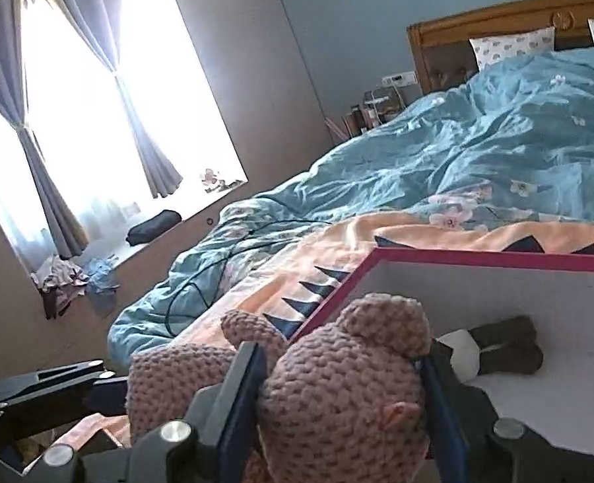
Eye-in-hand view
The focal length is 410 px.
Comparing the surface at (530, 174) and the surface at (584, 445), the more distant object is the surface at (530, 174).
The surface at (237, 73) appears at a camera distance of 2.474m.
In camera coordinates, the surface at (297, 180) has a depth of 1.382m.
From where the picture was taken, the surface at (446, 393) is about 0.086m away.
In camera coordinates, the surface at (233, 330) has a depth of 0.157m.
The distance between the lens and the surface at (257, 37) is 2.529m.
